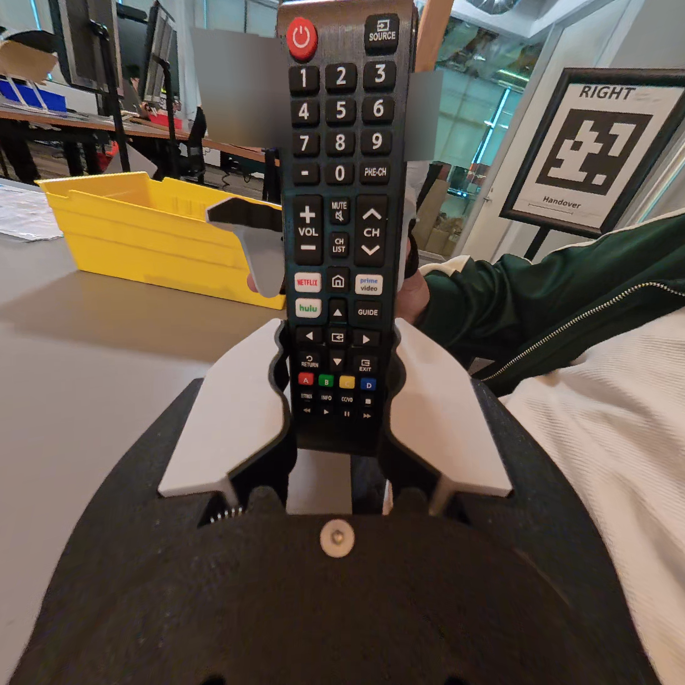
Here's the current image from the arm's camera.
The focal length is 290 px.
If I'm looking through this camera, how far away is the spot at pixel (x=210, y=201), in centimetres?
50.3 cm

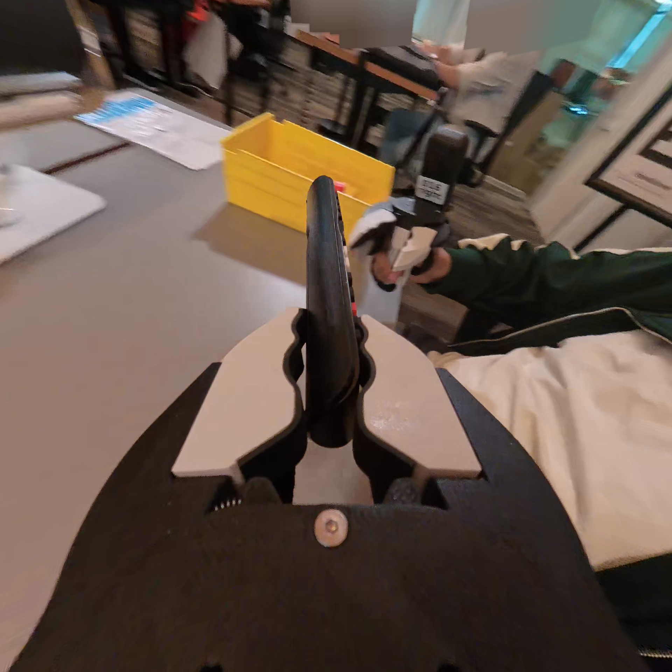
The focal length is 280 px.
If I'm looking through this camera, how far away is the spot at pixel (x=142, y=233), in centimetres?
41.5 cm

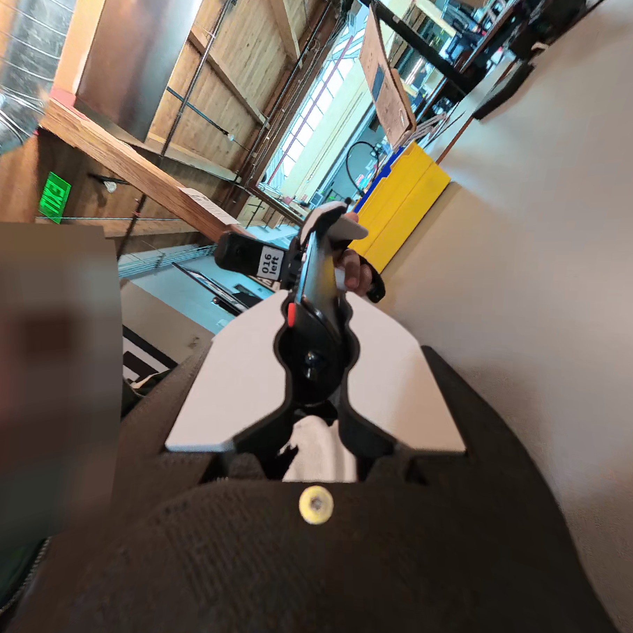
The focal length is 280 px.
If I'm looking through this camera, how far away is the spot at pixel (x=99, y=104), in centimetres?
199.7 cm

